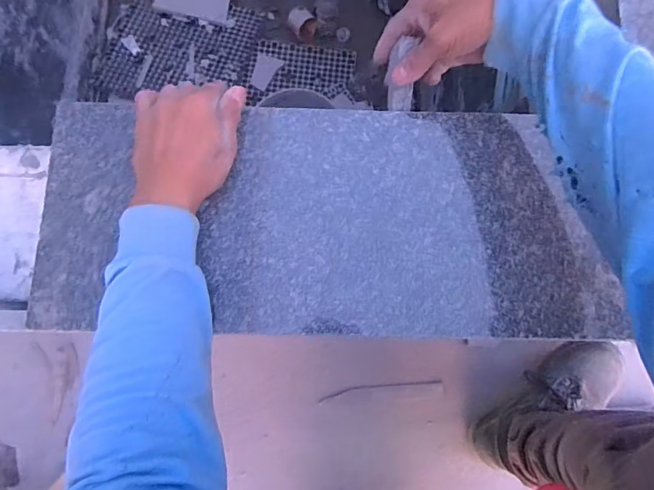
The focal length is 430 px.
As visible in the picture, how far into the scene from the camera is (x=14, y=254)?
43.0 cm

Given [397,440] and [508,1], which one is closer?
[508,1]

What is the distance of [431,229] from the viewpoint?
40.0cm

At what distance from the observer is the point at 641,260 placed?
275 mm

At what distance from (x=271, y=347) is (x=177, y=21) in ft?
4.661

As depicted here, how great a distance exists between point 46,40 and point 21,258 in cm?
126.5

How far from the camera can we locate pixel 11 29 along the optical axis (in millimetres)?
1212

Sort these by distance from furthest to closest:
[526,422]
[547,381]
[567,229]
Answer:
1. [547,381]
2. [526,422]
3. [567,229]

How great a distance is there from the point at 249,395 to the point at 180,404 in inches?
19.37

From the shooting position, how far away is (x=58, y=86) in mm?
1416

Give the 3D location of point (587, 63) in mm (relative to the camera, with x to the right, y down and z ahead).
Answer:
(184, -128, 303)

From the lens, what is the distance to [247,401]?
0.782 meters

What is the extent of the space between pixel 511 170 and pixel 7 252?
506mm

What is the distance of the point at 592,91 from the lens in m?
0.299

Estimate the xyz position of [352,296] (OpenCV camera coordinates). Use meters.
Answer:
(0.023, 0.046, 0.383)

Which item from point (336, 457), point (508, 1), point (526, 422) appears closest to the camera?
point (508, 1)

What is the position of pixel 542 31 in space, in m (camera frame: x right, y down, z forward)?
(0.162, -0.161, 0.323)

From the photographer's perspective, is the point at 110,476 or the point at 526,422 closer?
the point at 110,476

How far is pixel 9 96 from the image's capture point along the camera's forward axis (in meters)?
1.207

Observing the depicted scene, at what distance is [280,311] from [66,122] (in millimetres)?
274

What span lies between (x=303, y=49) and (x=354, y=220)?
149.6cm

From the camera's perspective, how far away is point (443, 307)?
385 mm

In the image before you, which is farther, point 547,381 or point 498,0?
point 547,381
